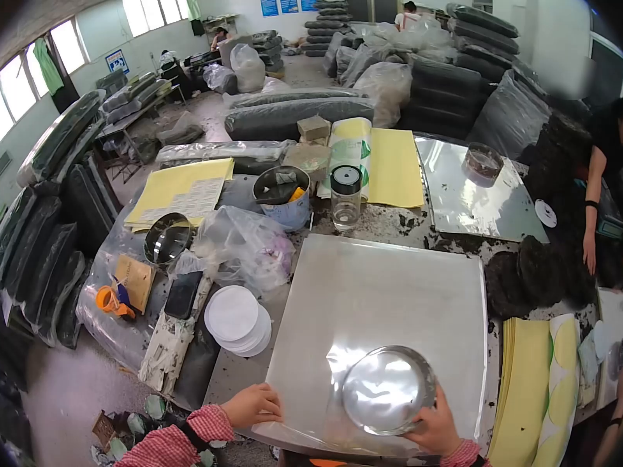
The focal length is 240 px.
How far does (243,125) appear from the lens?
1094 millimetres

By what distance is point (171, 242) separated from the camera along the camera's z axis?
2.241 ft

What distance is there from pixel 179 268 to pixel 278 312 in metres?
0.270

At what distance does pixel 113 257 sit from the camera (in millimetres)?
653

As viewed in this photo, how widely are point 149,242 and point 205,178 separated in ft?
1.039

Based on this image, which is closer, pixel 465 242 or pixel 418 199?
pixel 465 242

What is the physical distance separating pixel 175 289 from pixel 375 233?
22.05 inches

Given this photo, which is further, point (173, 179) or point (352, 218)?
point (173, 179)

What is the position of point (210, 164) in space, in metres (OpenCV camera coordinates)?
(-0.390, -0.271, 0.847)

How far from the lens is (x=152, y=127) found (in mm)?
2478

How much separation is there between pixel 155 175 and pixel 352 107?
914 mm

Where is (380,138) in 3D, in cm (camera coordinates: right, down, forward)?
(27.8, -38.7, 89.7)

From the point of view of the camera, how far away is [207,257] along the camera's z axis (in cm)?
56.9

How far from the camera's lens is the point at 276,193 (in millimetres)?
692

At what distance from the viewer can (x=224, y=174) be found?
813 mm

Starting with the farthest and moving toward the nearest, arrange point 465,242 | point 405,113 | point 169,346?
point 405,113 → point 465,242 → point 169,346

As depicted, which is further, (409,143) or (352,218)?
(409,143)

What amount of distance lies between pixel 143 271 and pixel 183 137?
7.835ft

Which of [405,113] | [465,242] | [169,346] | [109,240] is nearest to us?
[169,346]

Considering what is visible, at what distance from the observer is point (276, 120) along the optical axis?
1.071m

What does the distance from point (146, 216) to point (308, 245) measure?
61.0cm

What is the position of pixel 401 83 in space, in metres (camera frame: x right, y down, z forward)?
(0.766, -1.285, 1.648)

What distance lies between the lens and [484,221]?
0.640 m
